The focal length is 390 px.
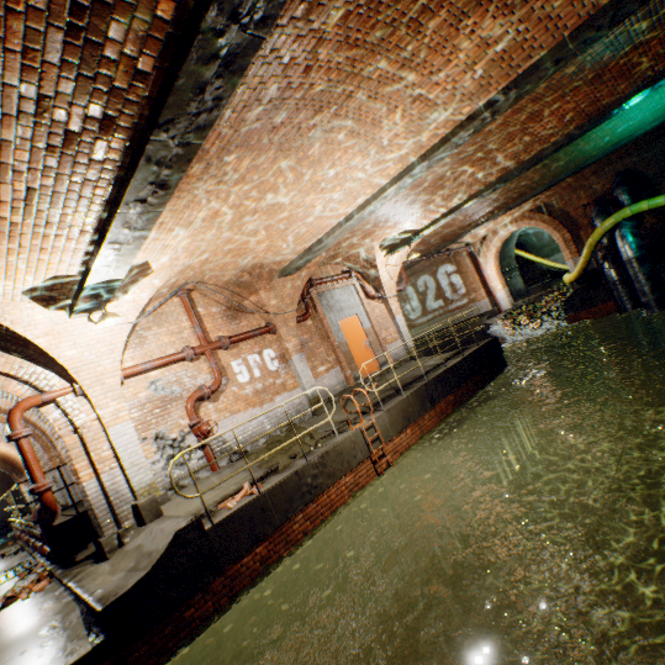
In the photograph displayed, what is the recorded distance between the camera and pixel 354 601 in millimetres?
7553

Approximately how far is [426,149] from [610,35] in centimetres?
330

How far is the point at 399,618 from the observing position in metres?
8.09

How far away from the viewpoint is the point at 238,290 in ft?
34.3

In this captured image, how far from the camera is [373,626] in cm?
763

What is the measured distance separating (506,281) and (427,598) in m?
19.6

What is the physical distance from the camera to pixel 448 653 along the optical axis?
7679 millimetres

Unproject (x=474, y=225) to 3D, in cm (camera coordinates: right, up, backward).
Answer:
(590, 441, -1684)

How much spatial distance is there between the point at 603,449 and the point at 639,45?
11861 millimetres

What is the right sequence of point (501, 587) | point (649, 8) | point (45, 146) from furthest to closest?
point (501, 587) → point (649, 8) → point (45, 146)

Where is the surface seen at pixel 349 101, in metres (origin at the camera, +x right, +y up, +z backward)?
(0.23, 3.05, -5.47)

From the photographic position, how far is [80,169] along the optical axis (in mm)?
4100

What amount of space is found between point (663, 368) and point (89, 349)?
747 inches

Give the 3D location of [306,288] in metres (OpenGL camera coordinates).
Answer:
(-0.83, 1.37, -12.65)

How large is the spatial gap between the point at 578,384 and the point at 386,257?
11.3m

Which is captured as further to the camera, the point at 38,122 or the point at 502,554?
the point at 502,554

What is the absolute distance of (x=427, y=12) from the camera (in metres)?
4.56

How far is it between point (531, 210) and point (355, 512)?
58.0 ft

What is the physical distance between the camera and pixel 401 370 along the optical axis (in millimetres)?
13953

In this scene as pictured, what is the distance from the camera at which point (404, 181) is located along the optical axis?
25.7ft

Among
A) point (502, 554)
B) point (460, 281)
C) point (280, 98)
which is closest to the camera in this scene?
point (280, 98)

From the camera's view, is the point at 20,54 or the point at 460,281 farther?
the point at 460,281

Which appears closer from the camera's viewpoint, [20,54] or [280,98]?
[20,54]
